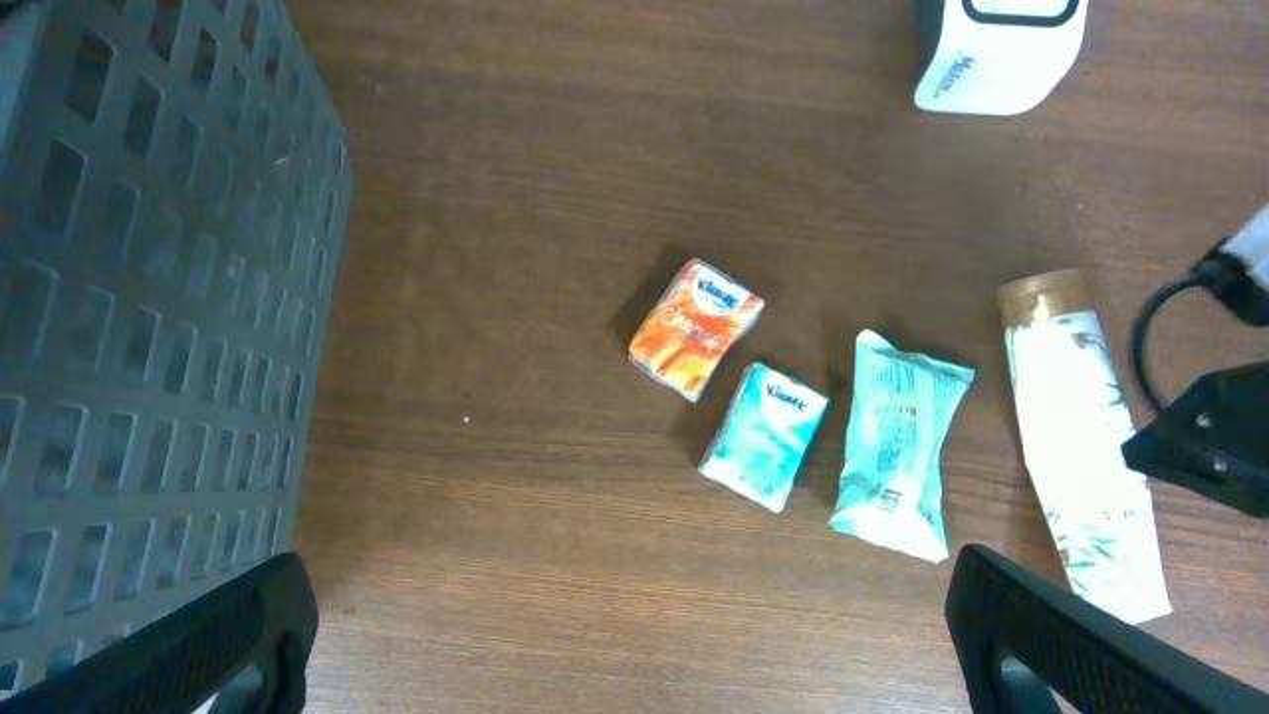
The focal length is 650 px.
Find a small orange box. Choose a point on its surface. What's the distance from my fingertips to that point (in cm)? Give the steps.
Where the fingertips would meet: pixel (630, 586), depth ≈ 9.5 cm
Small orange box: pixel (702, 316), depth ≈ 39.6 cm
Forward = object depth − fingertip depth = 39.6 − 9.5 = 30.1 cm
Right of the fingertips ≈ 4.1 cm
Down from the fingertips ≈ -6.0 cm
Straight-line distance = √(forward² + right² + down²) = √(30.1² + 4.1² + (-6.0)²) = 31.0 cm
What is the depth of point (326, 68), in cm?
44.9
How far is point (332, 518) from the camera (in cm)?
39.0
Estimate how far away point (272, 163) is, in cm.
30.9
